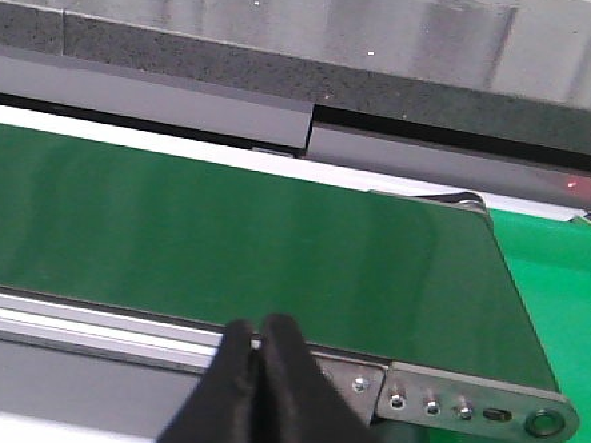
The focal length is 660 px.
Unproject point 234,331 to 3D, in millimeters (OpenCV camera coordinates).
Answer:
(-10, 18, 107)

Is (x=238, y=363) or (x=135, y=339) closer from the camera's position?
(x=238, y=363)

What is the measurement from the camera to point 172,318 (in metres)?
0.280

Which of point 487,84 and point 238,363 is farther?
point 487,84

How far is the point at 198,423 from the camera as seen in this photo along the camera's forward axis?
80 mm

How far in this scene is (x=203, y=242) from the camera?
332mm

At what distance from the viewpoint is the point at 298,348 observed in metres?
0.100

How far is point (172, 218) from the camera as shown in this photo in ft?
1.135

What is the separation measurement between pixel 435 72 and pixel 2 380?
428 millimetres

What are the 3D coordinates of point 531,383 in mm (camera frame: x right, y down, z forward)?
(99, 68, 290)

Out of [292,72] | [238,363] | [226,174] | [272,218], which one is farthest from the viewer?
[292,72]

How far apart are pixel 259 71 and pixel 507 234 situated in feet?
0.785

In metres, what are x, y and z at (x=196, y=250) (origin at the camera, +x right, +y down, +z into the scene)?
(-0.049, 0.014, 0.325)

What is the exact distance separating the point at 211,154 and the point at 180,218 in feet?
0.791

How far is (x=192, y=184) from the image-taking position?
38.0cm

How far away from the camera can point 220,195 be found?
375 mm

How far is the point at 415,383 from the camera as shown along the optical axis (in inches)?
11.10

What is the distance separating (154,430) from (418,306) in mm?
138

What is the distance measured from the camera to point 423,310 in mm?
320

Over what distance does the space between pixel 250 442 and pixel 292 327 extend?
0.098 feet

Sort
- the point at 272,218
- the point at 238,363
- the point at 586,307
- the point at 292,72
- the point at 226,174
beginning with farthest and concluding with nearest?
the point at 292,72 > the point at 586,307 > the point at 226,174 > the point at 272,218 > the point at 238,363

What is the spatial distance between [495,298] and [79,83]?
0.409 meters
